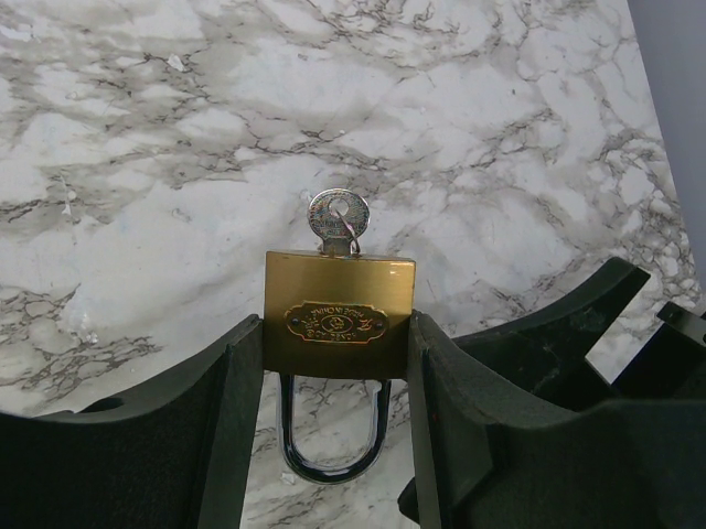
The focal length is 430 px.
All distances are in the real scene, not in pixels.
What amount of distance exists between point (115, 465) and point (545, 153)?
0.440m

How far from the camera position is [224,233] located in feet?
0.928

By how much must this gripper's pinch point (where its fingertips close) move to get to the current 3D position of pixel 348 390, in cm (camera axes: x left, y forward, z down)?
(-0.1, 15.3, 6.6)

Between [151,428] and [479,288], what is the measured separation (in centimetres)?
32.6

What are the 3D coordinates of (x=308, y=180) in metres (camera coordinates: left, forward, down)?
(0.035, 0.312, -0.065)

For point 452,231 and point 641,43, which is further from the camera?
point 641,43

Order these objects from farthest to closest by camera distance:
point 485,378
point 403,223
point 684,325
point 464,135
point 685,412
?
point 464,135 > point 403,223 > point 684,325 > point 485,378 > point 685,412

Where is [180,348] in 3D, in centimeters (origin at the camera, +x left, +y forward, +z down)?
(10.8, 26.3, 4.8)

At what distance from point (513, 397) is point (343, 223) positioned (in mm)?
79

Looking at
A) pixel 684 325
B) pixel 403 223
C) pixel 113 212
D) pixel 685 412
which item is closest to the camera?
pixel 685 412

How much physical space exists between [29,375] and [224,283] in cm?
11.4

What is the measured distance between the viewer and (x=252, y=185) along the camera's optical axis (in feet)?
0.966

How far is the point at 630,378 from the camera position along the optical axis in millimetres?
192

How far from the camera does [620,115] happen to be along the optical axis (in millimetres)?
469

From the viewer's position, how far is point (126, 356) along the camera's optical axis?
25.1 centimetres

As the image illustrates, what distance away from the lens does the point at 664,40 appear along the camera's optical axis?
0.504m

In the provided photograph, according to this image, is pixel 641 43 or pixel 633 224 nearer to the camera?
pixel 633 224

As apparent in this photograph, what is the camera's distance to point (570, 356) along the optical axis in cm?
20.3

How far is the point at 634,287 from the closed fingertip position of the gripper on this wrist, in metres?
0.143

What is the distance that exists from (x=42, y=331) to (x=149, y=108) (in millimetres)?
148

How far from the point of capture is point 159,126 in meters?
0.275

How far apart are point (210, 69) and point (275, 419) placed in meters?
0.239

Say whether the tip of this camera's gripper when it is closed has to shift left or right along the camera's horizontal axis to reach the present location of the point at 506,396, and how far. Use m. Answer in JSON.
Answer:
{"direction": "right", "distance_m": 0.034}

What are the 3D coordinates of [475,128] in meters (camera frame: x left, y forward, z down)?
(-0.105, 0.382, -0.126)

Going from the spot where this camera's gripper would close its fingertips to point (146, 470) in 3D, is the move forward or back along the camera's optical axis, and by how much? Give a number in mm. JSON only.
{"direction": "back", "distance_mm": 90}

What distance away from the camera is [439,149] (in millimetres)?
363

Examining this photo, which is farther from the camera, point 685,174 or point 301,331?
point 685,174
